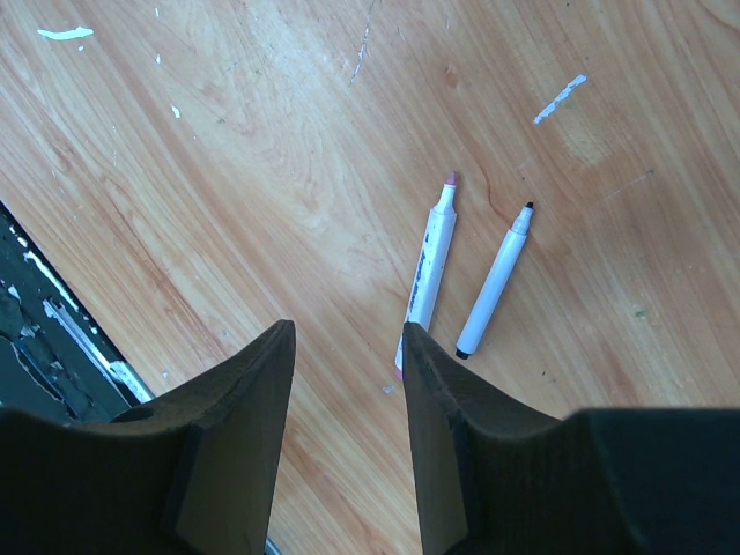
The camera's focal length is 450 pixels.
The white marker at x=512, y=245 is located one hundred one millimetres from the end effector's fingertips.
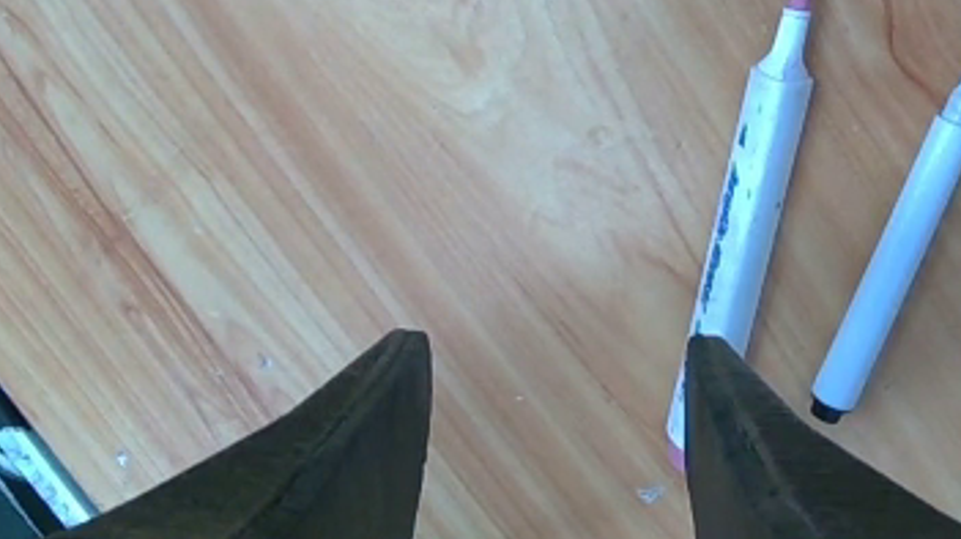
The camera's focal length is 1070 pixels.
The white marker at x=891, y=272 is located ninety-seven millimetres from the end effector's fingertips.
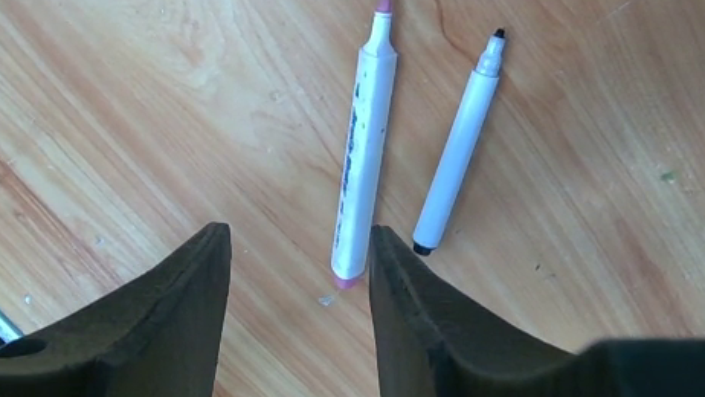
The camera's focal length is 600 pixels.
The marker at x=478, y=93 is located eighty-three millimetres from the end effector's fingertips.
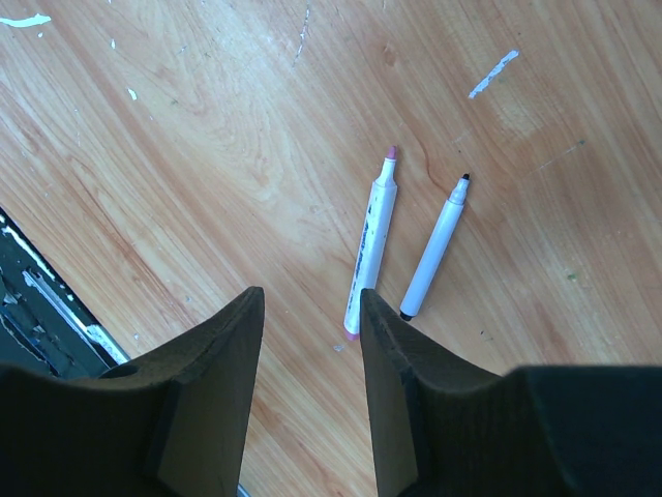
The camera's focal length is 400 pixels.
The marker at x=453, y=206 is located ninety-two millimetres from the end effector's fingertips.
